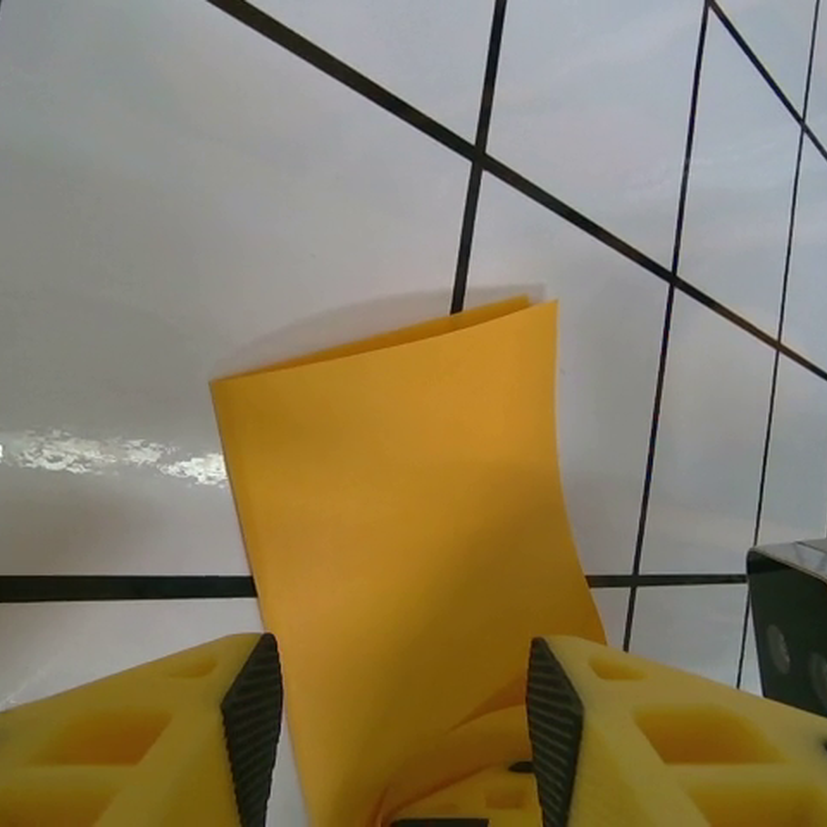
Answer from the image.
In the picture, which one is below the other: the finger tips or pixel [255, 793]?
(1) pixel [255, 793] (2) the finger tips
(1)
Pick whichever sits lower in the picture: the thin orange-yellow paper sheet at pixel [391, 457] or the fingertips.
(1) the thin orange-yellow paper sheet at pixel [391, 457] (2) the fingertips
(2)
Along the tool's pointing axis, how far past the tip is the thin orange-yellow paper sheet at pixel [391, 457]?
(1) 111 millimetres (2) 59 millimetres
(2)
